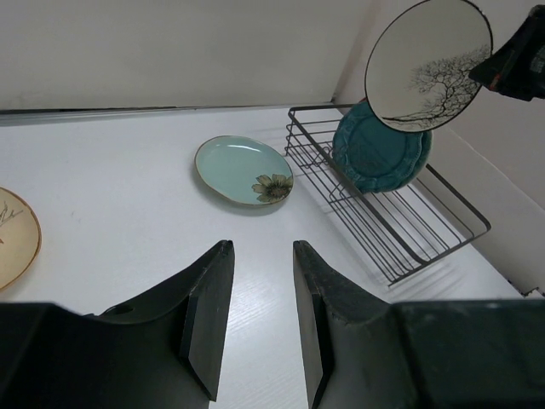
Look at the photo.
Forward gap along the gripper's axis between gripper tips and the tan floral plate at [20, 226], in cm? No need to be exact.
18

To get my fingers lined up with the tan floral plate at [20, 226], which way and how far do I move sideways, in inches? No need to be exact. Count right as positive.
-13

